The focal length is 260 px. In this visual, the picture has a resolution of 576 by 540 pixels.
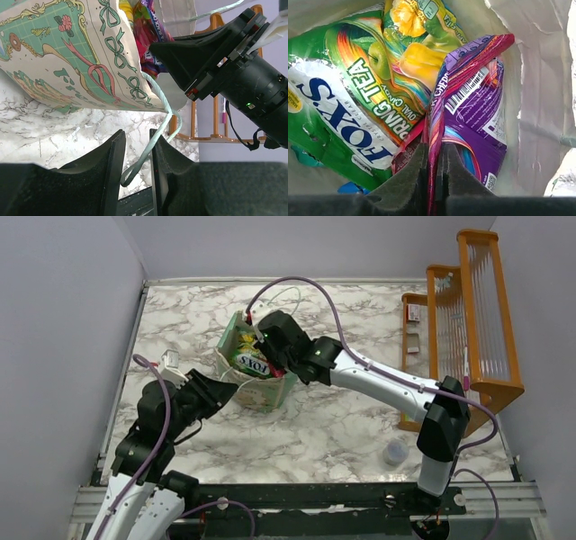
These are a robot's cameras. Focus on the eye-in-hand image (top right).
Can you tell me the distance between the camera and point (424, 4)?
0.573 feet

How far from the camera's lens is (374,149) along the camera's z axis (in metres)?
0.18

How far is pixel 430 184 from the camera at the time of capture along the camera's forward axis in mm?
101

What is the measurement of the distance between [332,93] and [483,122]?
9.2 centimetres

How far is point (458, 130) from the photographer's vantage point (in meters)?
0.15

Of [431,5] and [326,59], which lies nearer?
[326,59]

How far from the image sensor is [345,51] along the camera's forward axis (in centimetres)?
15.2

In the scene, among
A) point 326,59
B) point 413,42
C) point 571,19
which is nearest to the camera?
point 326,59

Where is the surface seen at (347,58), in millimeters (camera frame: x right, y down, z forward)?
(-48, -28, 151)

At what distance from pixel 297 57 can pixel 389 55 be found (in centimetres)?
5.0

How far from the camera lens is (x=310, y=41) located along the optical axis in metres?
0.15

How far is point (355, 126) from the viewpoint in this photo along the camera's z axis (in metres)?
0.16

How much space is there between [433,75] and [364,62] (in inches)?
1.75

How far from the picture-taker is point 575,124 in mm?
377

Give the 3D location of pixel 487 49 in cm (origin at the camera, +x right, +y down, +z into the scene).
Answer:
(3.5, -3.7, 16.1)

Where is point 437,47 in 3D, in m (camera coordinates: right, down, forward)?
(0.004, -0.041, 0.178)

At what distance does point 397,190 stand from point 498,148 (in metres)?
0.11

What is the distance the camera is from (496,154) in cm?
17.5

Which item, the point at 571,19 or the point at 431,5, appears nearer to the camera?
the point at 431,5

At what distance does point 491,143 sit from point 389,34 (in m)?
0.10

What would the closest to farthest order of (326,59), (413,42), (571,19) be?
(326,59) < (413,42) < (571,19)

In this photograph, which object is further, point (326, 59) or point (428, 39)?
point (428, 39)
